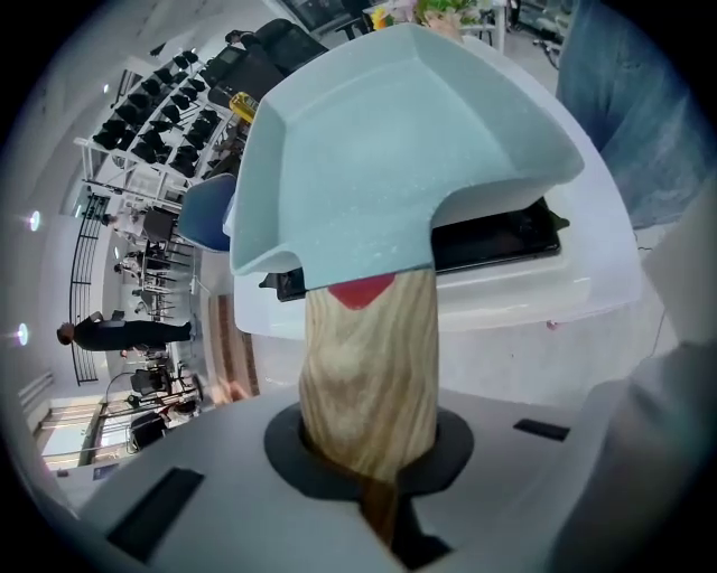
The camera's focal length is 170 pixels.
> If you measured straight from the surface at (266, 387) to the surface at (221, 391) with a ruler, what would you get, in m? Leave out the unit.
0.718
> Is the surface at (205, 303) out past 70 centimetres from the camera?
Yes.
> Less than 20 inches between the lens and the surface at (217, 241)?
No.
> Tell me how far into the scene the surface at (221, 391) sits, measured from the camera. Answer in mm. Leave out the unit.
1465
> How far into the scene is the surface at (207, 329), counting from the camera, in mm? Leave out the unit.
1591
